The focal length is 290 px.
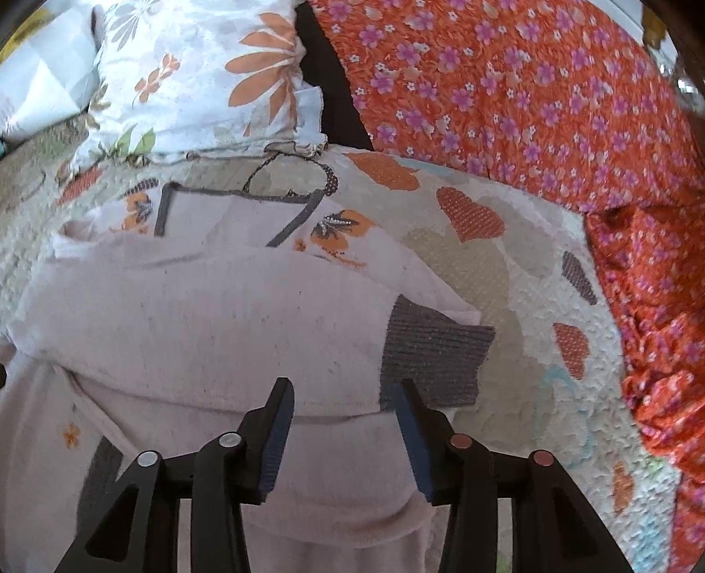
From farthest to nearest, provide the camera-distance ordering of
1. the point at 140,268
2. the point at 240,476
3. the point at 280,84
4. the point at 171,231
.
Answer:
1. the point at 280,84
2. the point at 171,231
3. the point at 140,268
4. the point at 240,476

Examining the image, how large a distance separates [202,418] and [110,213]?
0.860 feet

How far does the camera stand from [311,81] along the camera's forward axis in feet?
1.038

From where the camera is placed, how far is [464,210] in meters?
0.299

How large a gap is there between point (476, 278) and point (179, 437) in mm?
254

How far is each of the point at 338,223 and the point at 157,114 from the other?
29.3 centimetres

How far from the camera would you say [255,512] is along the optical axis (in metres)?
0.102

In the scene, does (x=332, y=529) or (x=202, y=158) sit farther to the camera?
(x=202, y=158)

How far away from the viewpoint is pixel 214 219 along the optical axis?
0.229 m

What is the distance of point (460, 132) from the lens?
0.350m

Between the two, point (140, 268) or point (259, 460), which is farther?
point (140, 268)

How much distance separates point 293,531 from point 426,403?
0.103 metres

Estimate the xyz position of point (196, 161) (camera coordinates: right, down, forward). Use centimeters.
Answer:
(-18.9, -15.9, 29.3)

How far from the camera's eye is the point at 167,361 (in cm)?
13.8

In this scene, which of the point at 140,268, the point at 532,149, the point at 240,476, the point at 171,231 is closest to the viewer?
the point at 240,476

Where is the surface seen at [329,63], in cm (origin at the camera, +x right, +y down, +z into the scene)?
(-2.8, -30.6, 30.4)

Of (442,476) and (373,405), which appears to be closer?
(442,476)

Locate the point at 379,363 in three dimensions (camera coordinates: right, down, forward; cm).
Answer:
(1.6, 4.4, 16.0)

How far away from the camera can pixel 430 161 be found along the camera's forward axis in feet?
1.319

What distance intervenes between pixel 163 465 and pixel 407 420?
0.082 meters

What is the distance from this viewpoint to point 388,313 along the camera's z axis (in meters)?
0.179

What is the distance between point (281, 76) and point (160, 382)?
336 millimetres

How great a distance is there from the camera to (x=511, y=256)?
0.267 meters
